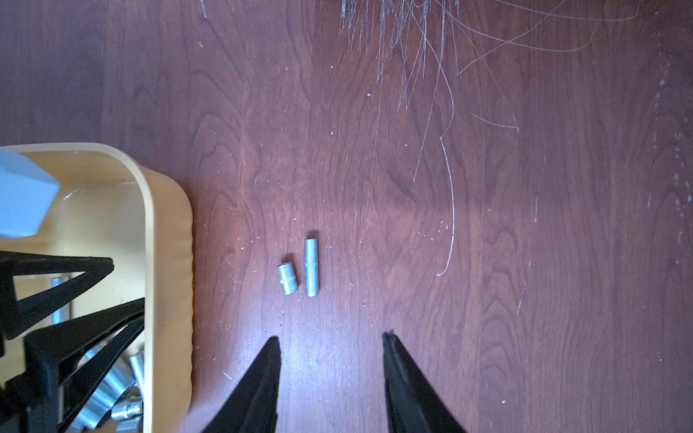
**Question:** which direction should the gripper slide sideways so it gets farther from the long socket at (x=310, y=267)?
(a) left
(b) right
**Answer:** b

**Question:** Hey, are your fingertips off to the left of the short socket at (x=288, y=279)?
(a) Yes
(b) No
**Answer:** b

